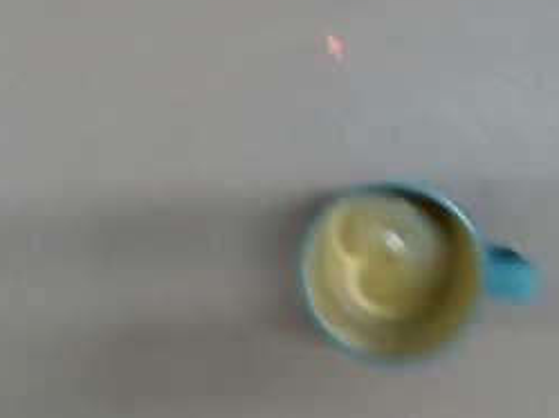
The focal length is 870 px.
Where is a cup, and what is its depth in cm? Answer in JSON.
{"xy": [396, 264], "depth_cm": 46.4}
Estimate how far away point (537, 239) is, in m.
0.474
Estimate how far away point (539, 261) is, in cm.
47.4
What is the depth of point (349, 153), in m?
0.482
